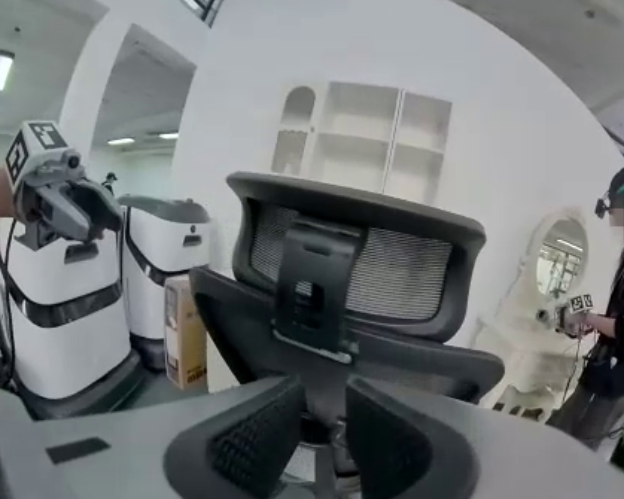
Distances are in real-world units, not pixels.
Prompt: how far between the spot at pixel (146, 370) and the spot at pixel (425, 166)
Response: 80.8 inches.

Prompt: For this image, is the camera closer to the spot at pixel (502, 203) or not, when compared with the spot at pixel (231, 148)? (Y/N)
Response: Y.

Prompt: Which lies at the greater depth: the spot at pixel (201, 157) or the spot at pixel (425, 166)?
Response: The spot at pixel (201, 157).

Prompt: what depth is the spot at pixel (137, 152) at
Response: 164.1 inches.

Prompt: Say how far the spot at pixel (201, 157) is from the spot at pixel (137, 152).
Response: 163.6 inches.

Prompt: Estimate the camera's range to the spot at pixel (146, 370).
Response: 43.1 inches.

